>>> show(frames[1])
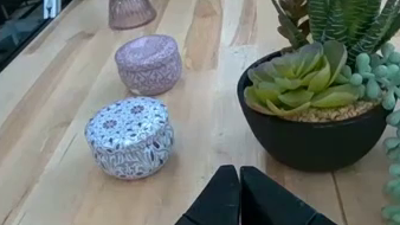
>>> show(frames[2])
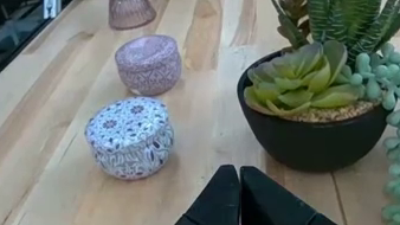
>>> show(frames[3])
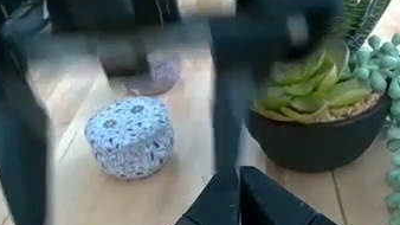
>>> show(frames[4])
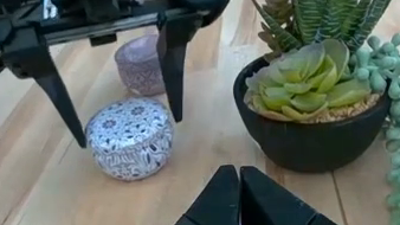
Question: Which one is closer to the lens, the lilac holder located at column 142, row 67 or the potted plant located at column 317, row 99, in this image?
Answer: The potted plant.

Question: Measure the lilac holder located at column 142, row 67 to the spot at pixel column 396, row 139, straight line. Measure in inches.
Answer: About 8.7in.

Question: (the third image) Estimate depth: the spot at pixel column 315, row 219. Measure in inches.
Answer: About 2.8in.

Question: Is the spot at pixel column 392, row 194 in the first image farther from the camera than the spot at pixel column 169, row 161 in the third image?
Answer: No.

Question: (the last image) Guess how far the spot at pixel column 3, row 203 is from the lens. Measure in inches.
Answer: About 11.3in.

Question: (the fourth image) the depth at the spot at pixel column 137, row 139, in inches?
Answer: About 10.3in.

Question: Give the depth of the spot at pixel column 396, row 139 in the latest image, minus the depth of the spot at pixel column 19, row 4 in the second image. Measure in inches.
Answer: -20.4in.

